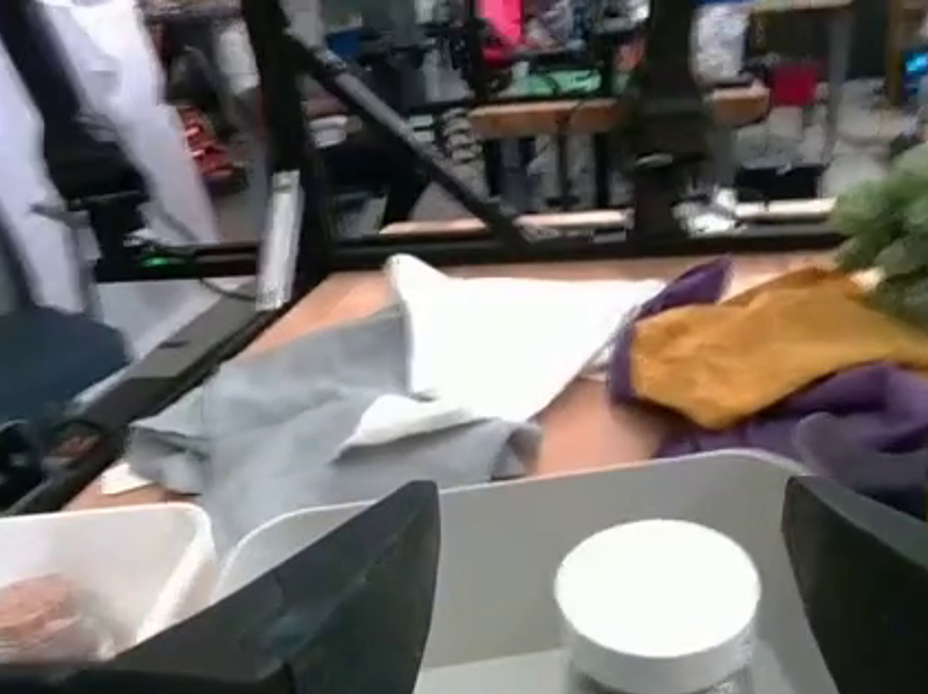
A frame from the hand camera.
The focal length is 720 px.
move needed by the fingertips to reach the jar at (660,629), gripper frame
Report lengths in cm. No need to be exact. 2 cm right, 4 cm down and 3 cm forward to get there.
